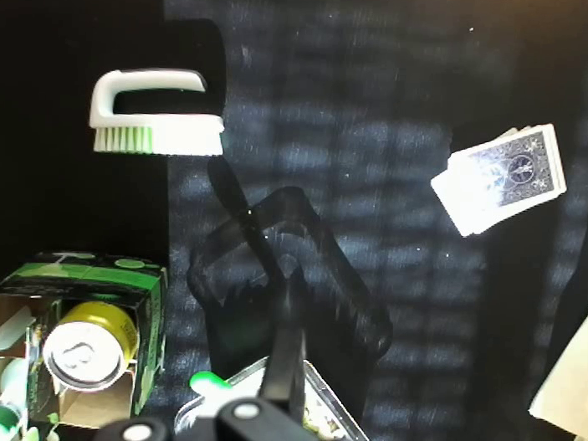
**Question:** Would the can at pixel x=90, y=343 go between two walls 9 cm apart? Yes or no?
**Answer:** yes

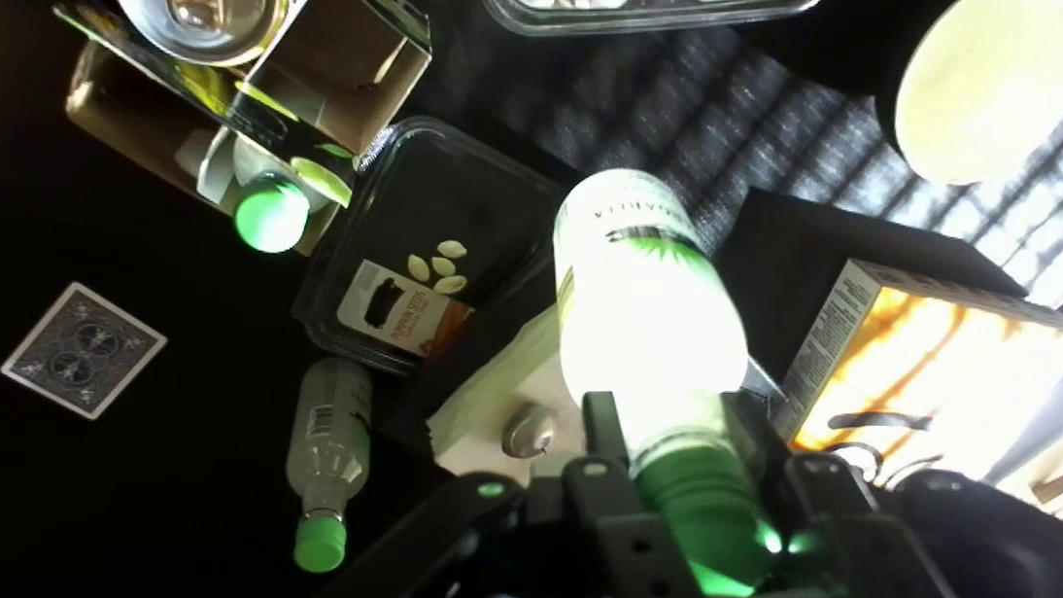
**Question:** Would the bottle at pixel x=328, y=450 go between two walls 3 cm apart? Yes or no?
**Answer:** no

